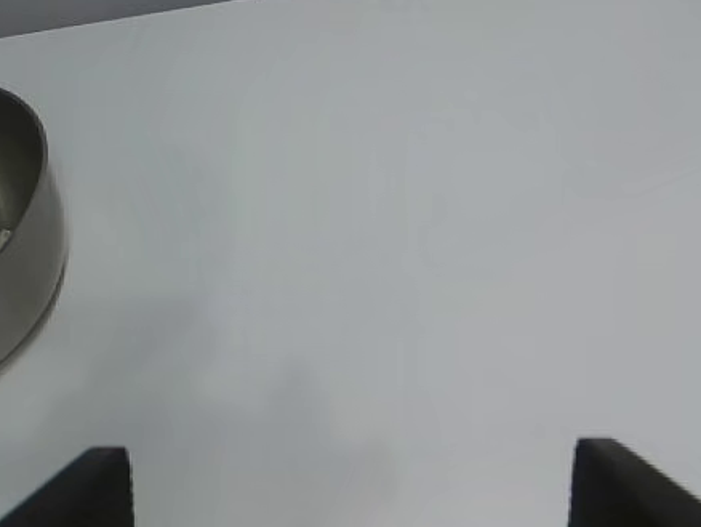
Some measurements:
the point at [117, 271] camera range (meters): 0.450
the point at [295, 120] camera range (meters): 0.518
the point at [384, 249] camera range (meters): 0.436
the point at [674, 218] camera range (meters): 0.421
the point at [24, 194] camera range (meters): 0.471
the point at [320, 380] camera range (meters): 0.385
